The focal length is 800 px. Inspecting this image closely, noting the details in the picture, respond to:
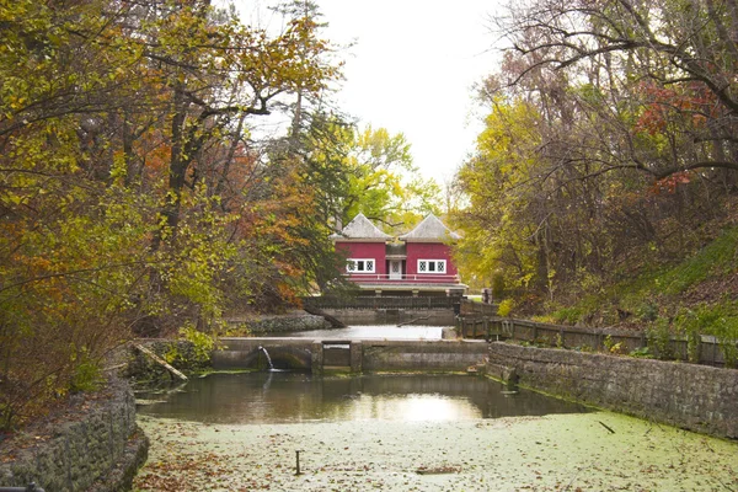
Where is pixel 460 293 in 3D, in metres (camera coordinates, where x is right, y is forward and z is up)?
(6.56, 57.16, -3.39)

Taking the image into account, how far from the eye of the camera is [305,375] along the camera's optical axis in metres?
23.1

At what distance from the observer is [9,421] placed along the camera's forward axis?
23.0 feet

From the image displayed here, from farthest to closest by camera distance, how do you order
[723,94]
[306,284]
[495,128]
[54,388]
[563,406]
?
[306,284] > [495,128] > [563,406] > [723,94] > [54,388]

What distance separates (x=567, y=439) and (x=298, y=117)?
770 inches

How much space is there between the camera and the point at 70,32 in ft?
25.9

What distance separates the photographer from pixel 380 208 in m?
64.5

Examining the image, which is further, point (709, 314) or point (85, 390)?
point (709, 314)

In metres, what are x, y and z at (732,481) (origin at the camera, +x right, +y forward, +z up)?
(4.22, 9.27, -2.74)

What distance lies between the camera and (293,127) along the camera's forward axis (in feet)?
98.5

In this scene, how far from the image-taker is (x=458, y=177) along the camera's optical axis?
3341 centimetres

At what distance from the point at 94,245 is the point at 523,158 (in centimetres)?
1832

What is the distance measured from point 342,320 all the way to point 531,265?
20890 millimetres

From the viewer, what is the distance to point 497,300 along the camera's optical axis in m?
37.5

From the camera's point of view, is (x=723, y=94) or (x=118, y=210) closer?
(x=118, y=210)

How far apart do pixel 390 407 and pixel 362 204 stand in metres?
46.7

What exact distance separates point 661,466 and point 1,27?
9026 mm

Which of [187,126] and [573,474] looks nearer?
[573,474]

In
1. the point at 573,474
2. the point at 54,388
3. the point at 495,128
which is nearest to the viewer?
the point at 54,388

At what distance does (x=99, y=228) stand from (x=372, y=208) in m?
55.4

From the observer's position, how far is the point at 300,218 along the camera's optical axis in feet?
123

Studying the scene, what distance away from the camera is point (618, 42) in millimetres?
14344

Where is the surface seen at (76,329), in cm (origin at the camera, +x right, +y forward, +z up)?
(-341, 932, -97)
